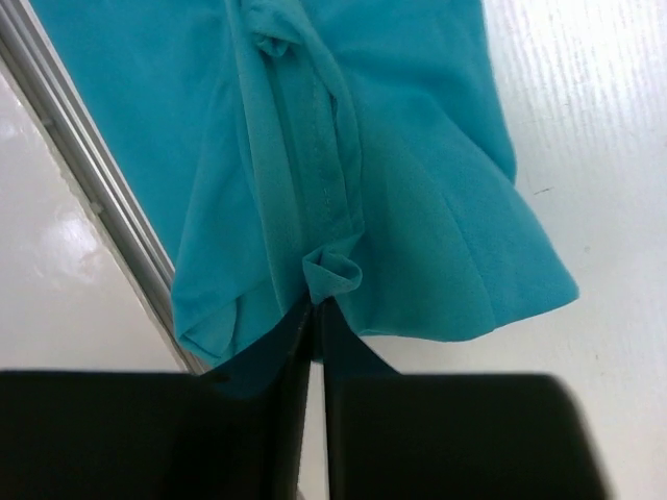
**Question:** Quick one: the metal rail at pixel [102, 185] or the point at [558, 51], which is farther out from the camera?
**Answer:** The metal rail at pixel [102, 185].

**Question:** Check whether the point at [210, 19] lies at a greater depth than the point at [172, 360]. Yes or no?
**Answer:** No.

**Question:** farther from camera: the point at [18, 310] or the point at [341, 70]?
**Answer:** The point at [18, 310].

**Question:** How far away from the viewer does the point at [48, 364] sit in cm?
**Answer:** Approx. 33.2cm.

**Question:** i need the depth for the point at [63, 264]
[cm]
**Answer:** Approx. 28.2cm.

